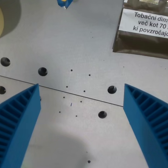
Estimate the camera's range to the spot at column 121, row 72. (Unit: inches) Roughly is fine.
16 in

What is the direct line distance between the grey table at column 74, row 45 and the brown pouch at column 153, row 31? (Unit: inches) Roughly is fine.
5 in

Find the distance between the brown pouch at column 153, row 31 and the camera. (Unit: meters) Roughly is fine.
0.37 m

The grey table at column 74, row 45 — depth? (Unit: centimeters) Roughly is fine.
38 cm

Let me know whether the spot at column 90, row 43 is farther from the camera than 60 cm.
no

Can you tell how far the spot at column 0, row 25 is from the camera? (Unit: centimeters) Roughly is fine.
35 cm

